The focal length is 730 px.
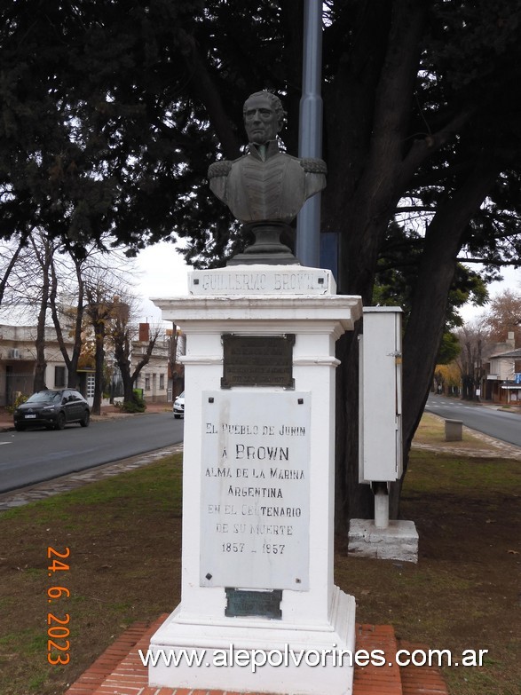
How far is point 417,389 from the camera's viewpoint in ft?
28.3

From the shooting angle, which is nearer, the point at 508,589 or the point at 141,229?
the point at 508,589

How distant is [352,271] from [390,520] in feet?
9.24

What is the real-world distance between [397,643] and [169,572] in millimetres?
2489

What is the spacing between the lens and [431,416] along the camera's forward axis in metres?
41.1

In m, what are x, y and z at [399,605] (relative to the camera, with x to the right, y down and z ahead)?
(1.12, 2.07, 5.84)

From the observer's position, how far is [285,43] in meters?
9.38

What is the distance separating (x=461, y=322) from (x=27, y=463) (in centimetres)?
1312

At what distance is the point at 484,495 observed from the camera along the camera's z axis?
11812mm

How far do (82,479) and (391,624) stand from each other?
926 centimetres

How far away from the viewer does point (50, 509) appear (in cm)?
1009

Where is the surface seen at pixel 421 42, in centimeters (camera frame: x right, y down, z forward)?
(169, -321, 766)

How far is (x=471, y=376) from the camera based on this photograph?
77625 mm

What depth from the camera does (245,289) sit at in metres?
4.25

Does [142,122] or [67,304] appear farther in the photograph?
[67,304]

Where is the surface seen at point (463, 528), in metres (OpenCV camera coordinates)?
(2.51, 2.24, 9.01)

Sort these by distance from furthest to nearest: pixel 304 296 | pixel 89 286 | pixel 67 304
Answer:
pixel 67 304 > pixel 89 286 > pixel 304 296

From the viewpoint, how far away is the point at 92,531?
338 inches

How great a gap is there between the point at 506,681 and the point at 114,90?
6.74 m

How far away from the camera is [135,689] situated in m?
3.93

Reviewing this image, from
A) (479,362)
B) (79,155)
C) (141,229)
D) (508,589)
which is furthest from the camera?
(479,362)

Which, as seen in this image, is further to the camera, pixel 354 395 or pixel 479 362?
pixel 479 362

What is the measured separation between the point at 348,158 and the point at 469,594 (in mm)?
5028
